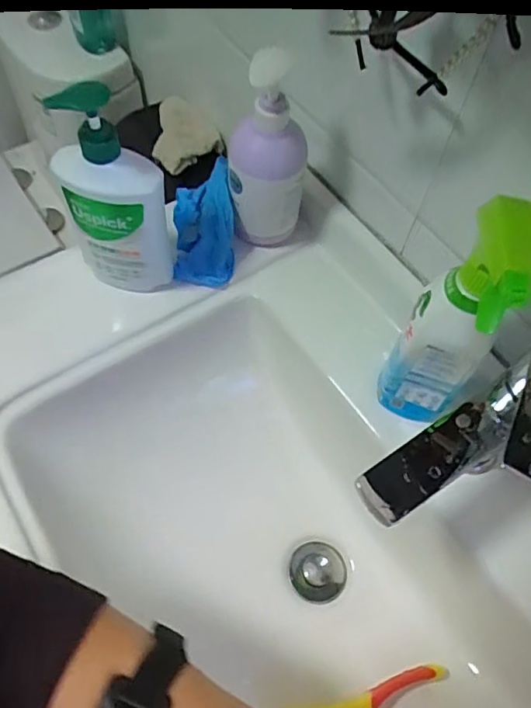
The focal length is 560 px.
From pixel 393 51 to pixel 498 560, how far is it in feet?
1.37

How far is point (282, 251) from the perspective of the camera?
24.71 inches

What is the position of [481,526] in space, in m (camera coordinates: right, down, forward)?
(0.188, 0.150, 0.484)

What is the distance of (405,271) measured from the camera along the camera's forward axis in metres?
0.59

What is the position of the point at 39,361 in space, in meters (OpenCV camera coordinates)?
(-0.260, 0.008, 0.642)

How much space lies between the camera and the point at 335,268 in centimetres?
61.7

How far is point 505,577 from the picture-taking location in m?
0.47

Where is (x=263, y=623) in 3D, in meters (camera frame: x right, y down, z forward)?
(-0.002, 0.283, 0.585)

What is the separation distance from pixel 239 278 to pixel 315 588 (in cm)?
34.1

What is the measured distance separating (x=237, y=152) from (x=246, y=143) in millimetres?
22

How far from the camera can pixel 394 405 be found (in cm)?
52.0

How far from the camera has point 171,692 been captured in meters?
0.29

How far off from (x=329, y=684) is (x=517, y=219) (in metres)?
0.48

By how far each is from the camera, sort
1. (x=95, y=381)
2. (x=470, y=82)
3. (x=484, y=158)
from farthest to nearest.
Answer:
(x=95, y=381)
(x=484, y=158)
(x=470, y=82)

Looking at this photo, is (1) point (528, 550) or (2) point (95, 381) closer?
(1) point (528, 550)

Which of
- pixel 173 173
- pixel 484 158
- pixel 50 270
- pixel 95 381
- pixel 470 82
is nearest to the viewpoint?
pixel 470 82

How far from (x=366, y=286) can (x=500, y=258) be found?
27.7cm

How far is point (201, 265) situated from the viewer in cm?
58.7

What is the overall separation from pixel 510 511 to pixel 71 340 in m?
0.48

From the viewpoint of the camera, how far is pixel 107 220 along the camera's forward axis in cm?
48.9

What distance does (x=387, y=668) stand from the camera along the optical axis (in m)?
0.56

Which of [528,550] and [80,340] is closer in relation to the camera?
[528,550]

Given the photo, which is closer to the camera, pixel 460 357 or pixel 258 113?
pixel 460 357
